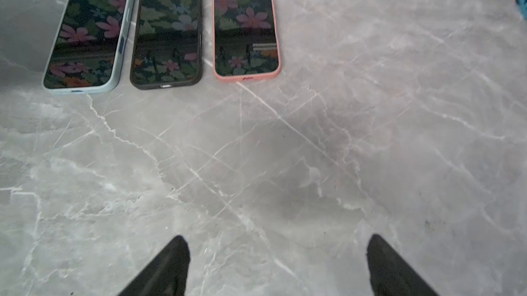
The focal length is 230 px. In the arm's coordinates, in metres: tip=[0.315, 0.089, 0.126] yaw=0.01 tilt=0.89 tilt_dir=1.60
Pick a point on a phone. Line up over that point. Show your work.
Phone: at (84, 64)
Spot straight below the gripper: (274, 235)
Offset right in the image ≈ -0.207 m
Offset up in the image ≈ 0.159 m
Image right, in the arm's axes = (cos(yaw), sin(yaw)) = (cos(0.01), sin(0.01)) = (1.000, 0.010)
Image up, in the arm's axes = (-sin(yaw), cos(yaw)) = (-0.010, 1.000)
Move = offset right · image right + offset up · image up = -0.207 · (1.000, 0.010) + 0.159 · (-0.010, 1.000) = (-0.209, 0.157) m
Target = tip + move = (0.315, 0.089) + (-0.209, 0.157) = (0.106, 0.246) m
Length of the move = √((-0.209)² + 0.157²) = 0.261 m
Lined up already (within 0.02 m)? 0.261 ≥ 0.02, so no
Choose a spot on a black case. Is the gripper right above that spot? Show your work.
Black case: at (194, 81)
Spot straight below the gripper: (274, 235)
Offset right in the image ≈ -0.085 m
Offset up in the image ≈ 0.140 m
Image right, in the arm's axes = (cos(yaw), sin(yaw)) = (cos(0.01), sin(0.01)) = (1.000, 0.010)
Image up, in the arm's axes = (-sin(yaw), cos(yaw)) = (-0.010, 1.000)
Move = offset right · image right + offset up · image up = -0.085 · (1.000, 0.010) + 0.140 · (-0.010, 1.000) = (-0.086, 0.139) m
Target = tip + move = (0.315, 0.089) + (-0.086, 0.139) = (0.229, 0.228) m
Length of the move = √((-0.086)² + 0.139²) = 0.163 m
Lined up (within 0.02 m)? 0.163 ≥ 0.02, so no
